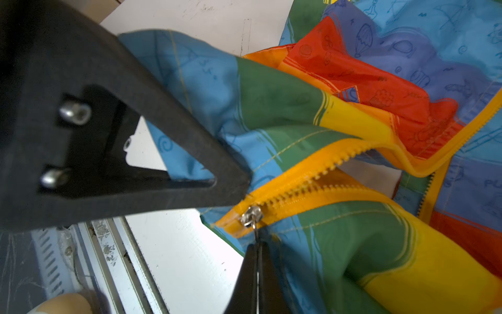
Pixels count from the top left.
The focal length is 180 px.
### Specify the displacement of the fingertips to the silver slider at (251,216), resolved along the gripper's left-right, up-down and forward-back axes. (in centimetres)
0.2 cm to the left; 2.3 cm up; 0.2 cm forward

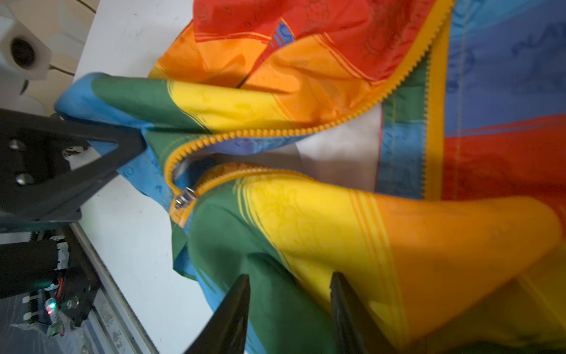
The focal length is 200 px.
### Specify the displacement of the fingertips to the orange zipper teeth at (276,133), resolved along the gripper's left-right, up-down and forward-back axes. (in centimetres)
0.7 cm to the left; 5.3 cm up; 5.7 cm forward

